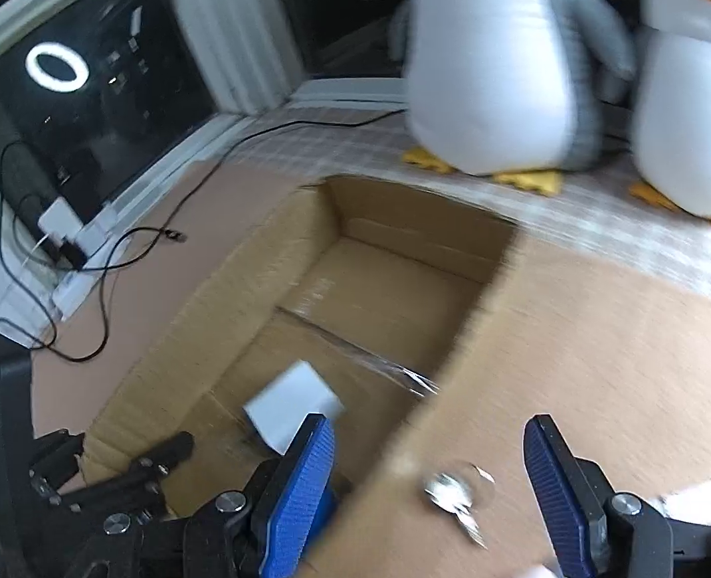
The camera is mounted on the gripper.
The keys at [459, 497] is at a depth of 7 in.
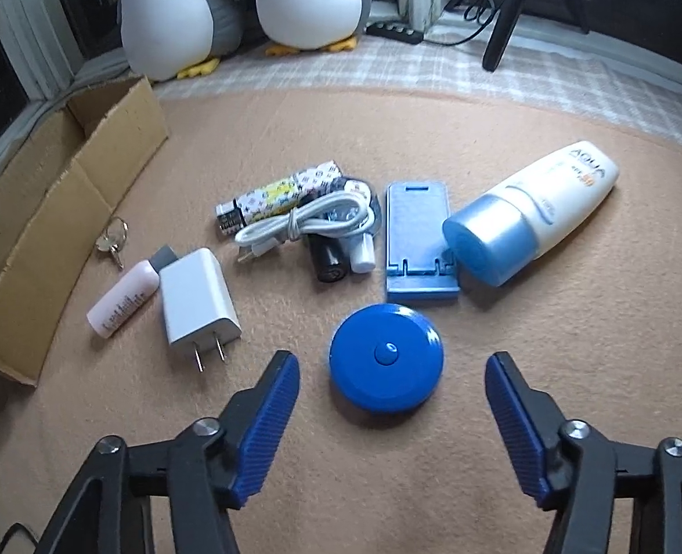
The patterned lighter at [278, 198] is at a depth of 8 in.
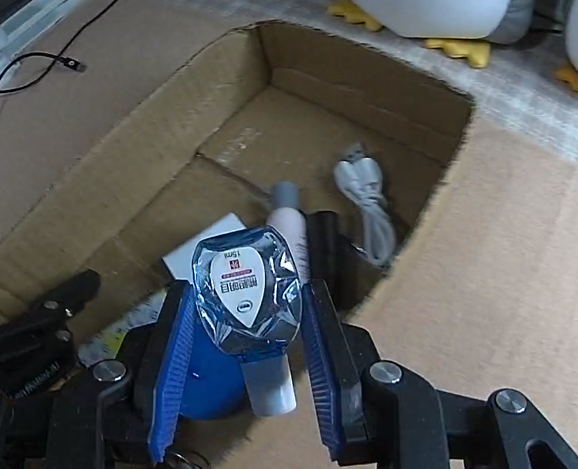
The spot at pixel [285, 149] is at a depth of 11 in.
